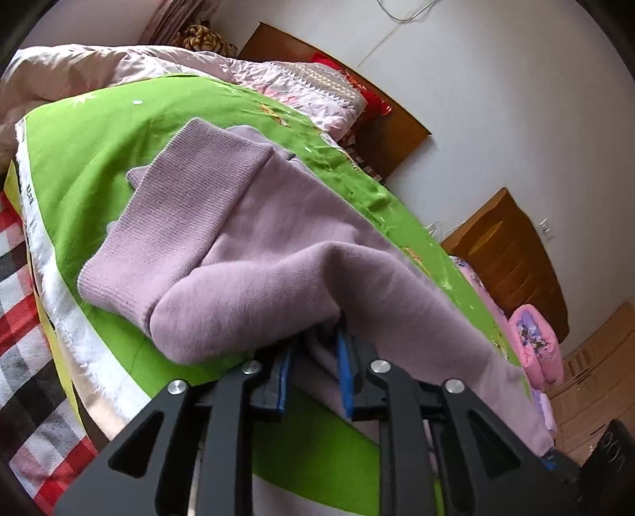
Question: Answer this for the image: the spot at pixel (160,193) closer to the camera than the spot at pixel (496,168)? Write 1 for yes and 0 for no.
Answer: 1

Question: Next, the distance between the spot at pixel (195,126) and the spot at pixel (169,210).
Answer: 6.1 cm

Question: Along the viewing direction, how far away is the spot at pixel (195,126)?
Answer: 12.5 cm

